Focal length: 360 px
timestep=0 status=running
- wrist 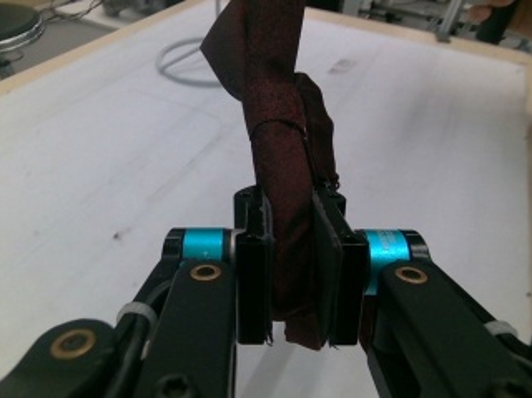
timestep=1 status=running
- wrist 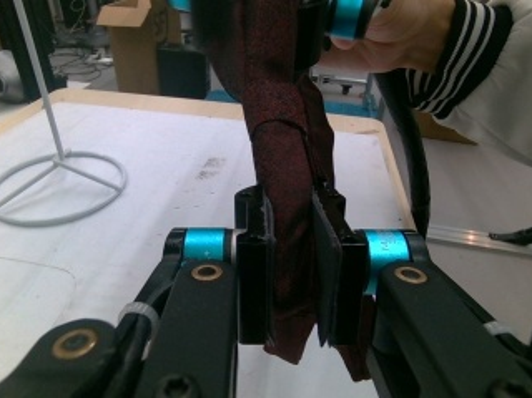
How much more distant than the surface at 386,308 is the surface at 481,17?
Around 18.3 cm deeper.

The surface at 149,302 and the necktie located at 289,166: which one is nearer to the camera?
The surface at 149,302, it seems.

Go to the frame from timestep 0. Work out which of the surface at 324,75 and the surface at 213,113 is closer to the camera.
That's the surface at 213,113.

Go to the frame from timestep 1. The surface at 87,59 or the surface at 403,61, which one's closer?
The surface at 403,61 sits closer.

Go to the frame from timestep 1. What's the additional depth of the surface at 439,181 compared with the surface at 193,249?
The surface at 439,181 is 159.5 cm farther back.

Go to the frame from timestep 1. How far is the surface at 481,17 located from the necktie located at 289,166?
Approximately 23.9 cm.

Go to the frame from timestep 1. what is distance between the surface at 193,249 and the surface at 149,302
roughly 1.8 cm

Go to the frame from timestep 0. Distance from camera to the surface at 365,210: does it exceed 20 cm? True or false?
True.

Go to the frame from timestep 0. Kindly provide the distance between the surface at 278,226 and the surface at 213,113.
Straight line: 29.8 cm.

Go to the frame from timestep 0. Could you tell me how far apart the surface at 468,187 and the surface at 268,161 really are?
Looks like 27.6 cm.

